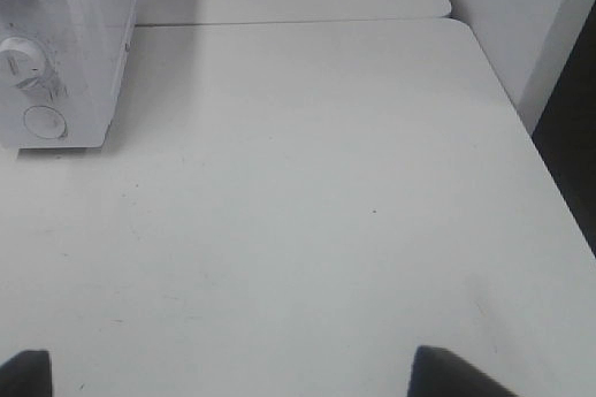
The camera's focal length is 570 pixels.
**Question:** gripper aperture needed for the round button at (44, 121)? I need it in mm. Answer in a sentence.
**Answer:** To fit around the round button at (44, 121), the fingers should spread 35 millimeters.

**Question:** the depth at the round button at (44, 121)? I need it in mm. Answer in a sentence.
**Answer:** Seen from the camera, the round button at (44, 121) lies at a depth of 502 millimeters.

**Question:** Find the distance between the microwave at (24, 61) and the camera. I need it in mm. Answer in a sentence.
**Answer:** The microwave at (24, 61) lies at roughly 441 millimeters from the camera.

